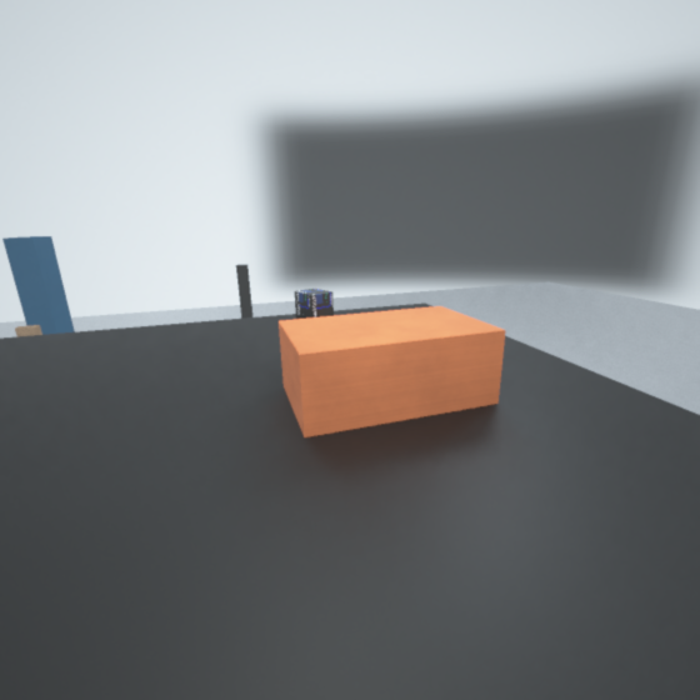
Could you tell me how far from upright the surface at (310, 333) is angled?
90°
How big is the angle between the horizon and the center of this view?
18°
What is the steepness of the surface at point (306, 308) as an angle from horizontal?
90°
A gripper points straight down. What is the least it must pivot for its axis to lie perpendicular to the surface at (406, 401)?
90°
